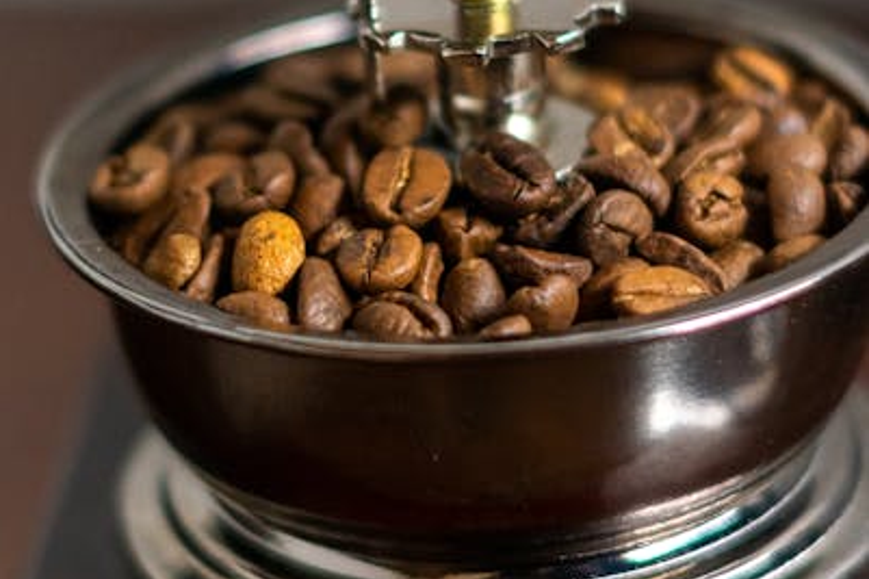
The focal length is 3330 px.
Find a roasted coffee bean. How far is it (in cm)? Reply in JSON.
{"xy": [508, 176], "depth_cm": 36.4}
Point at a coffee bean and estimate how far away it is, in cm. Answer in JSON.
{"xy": [655, 291], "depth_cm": 34.8}
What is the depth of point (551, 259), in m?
0.356
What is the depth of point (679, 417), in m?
0.345
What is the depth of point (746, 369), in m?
0.347
